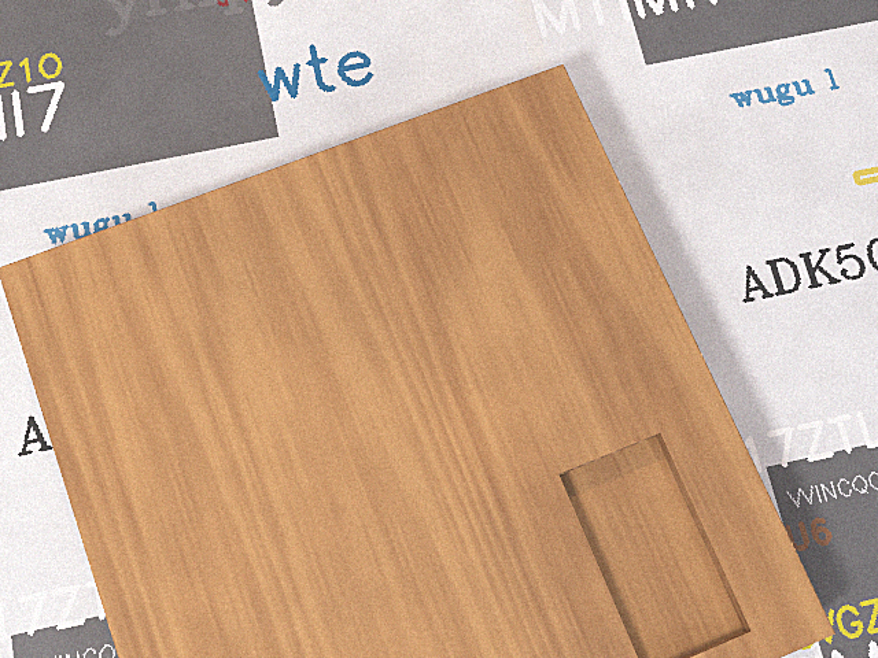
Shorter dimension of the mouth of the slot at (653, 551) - 0.03m
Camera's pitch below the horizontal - 75°
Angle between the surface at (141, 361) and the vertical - 90°
